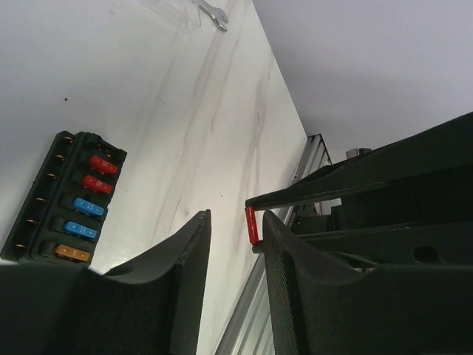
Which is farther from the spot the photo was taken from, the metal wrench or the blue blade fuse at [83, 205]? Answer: the metal wrench
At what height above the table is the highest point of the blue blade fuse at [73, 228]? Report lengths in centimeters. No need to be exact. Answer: about 4 centimetres
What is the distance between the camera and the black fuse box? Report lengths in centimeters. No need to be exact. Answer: about 18 centimetres
